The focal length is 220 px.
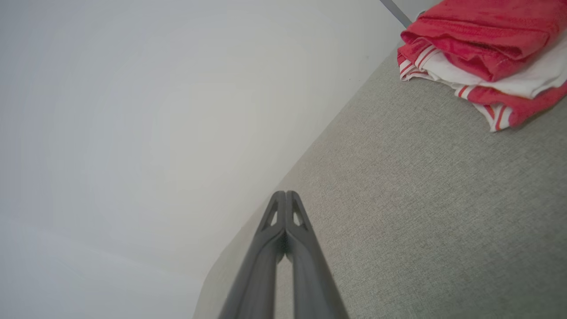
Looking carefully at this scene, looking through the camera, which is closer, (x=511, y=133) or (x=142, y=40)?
(x=511, y=133)

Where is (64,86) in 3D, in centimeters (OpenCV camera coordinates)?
(-43.1, -17.8, 41.1)

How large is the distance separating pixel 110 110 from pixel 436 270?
23.22 inches

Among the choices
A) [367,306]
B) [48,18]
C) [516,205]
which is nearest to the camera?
[516,205]

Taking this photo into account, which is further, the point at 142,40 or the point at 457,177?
the point at 142,40

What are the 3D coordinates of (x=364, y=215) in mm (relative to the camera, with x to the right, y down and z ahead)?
(82, 39, 220)

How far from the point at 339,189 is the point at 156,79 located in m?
0.413

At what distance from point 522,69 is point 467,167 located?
83 millimetres

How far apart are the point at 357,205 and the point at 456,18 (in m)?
0.191

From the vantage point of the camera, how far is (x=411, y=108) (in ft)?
0.774

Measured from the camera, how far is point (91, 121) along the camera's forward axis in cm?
45.8

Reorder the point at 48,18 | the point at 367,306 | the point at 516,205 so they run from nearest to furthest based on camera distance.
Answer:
1. the point at 516,205
2. the point at 367,306
3. the point at 48,18

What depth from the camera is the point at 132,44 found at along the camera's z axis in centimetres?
37.9

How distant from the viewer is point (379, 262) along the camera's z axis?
0.612 feet

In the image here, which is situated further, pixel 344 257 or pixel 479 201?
pixel 344 257

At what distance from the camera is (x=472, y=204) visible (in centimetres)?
15.0

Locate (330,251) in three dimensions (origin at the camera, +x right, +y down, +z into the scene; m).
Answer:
(0.050, 0.081, 0.235)

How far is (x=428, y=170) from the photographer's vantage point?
0.611ft

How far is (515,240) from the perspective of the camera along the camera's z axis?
12.4 centimetres

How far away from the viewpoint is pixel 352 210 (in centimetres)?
23.7

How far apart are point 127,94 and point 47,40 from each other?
0.153 metres

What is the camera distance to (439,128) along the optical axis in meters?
0.196

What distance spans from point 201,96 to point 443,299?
0.506 meters
